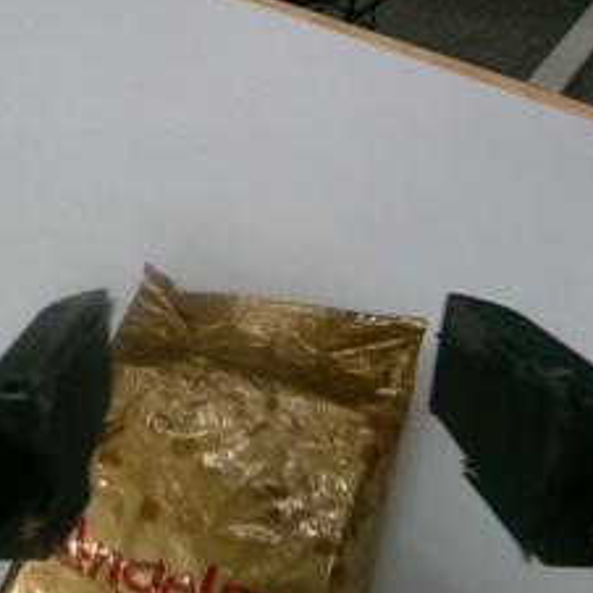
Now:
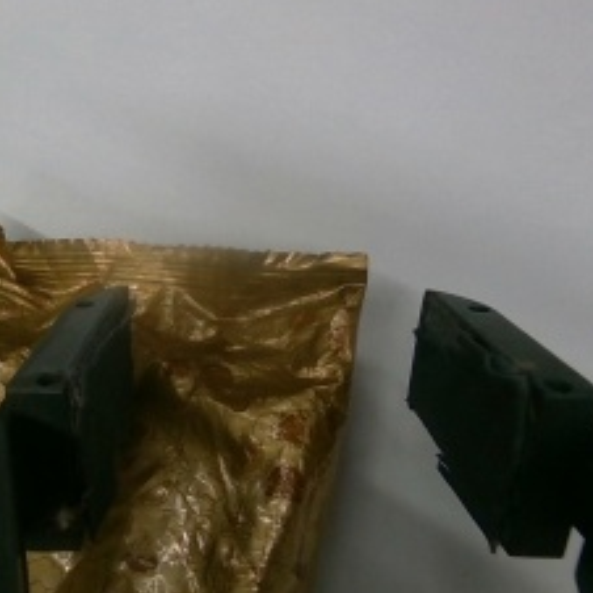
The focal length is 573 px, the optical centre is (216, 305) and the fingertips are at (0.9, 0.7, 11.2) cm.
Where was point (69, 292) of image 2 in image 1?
[212, 328]
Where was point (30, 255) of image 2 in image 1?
[189, 301]
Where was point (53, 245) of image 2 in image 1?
[205, 296]
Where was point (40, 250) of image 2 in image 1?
[196, 298]
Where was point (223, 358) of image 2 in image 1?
[322, 379]
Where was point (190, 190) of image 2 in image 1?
[302, 268]
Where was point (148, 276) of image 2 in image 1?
[268, 321]
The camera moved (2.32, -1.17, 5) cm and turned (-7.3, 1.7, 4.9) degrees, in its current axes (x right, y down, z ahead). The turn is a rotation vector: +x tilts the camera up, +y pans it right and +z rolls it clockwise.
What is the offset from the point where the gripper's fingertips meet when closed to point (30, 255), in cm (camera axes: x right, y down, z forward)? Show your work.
Same point in image 1: (189, 301)
Lens distortion: small
With the camera's turn undone = (189, 301) rotated by (7.3, -1.7, -4.9) degrees = (168, 231)
Disparity in x = 168 - 30 = 138 px
Pixels from centre = 168 - 216 = -48 px
Depth = (focal length · move right - pixels from centre · move ahead) / disparity = (573 · 2.32 - (-48) · 5) / 138 = (1329.36 - (-240)) / 138 = 1569.36 / 138 = 11.4 cm
Right of the camera = (x - centre x) · depth / focal length = (30 - 216) · 11.4 / 573 = -3.7 cm
Down from the camera = (y - centre y) · depth / focal length = (255 - 305) · 11.4 / 573 = -1.0 cm
Offset = (right, down, depth) - fingertips = (-3.7, -1.0, 11.4) - (0.9, 0.7, 11.2) = (-4.6, -1.7, 0.2) cm
Is that point where the fingertips would close? maybe
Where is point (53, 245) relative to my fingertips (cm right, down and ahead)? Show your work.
Same point in image 1: (205, 296)
Lens distortion: small
With the camera's turn undone = (205, 296) rotated by (7.3, -1.7, -4.9) degrees = (184, 224)
Disparity in x = 184 - 53 = 131 px
Pixels from centre = 184 - 216 = -32 px
Depth = (focal length · move right - pixels from centre · move ahead) / disparity = (573 · 2.32 - (-32) · 5) / 131 = (1329.36 - (-160)) / 131 = 1489.36 / 131 = 11.4 cm
Right of the camera = (x - centre x) · depth / focal length = (53 - 216) · 11.4 / 573 = -3.2 cm
Down from the camera = (y - centre y) · depth / focal length = (245 - 305) · 11.4 / 573 = -1.2 cm
Offset = (right, down, depth) - fingertips = (-3.2, -1.2, 11.4) - (0.9, 0.7, 11.2) = (-4.1, -1.9, 0.2) cm
Is that point where the fingertips would close? maybe
